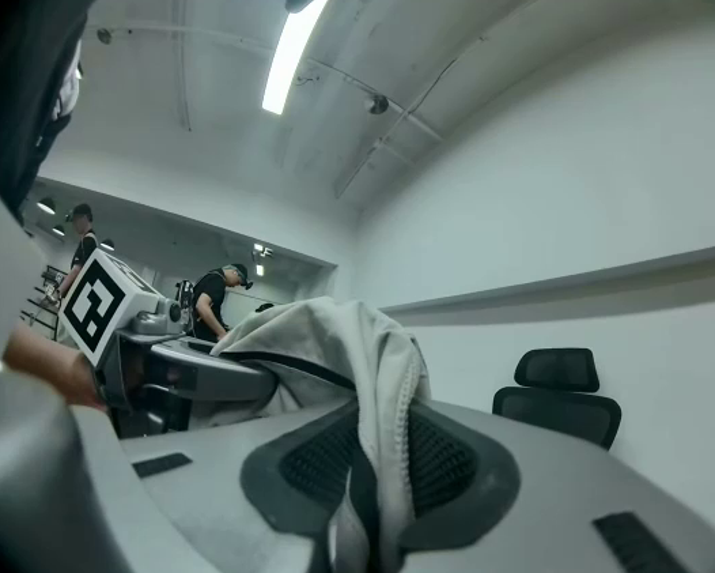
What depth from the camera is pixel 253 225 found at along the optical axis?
7.485 ft

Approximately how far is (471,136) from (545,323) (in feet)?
4.749

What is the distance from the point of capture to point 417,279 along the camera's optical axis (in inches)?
56.71

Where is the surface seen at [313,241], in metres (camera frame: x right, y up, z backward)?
(-0.575, 0.575, -2.625)

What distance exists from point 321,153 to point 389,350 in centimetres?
264.9

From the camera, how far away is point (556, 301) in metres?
0.675

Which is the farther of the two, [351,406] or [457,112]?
[457,112]

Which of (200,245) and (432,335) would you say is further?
(200,245)

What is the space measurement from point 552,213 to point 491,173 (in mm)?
524

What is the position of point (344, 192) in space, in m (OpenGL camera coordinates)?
(-0.204, 1.318, -2.764)

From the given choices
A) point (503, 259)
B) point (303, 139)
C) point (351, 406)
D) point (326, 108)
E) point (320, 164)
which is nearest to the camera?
point (351, 406)

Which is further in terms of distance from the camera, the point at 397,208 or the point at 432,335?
the point at 397,208

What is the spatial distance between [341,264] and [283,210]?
102.5 cm

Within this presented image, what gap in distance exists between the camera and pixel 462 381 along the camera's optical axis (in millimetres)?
1020

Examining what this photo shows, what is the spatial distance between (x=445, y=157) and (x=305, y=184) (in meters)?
1.872

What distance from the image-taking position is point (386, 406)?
0.317ft

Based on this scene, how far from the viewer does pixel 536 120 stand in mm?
724

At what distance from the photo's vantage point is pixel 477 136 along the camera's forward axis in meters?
1.156

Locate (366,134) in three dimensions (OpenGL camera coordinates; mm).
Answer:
(47, 1553, -1822)

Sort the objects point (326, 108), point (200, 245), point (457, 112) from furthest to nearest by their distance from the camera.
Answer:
point (200, 245) > point (326, 108) > point (457, 112)

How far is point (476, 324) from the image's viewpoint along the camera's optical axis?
3.465 ft

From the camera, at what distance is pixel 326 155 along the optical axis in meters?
2.207

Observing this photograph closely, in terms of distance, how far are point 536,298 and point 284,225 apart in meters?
2.586
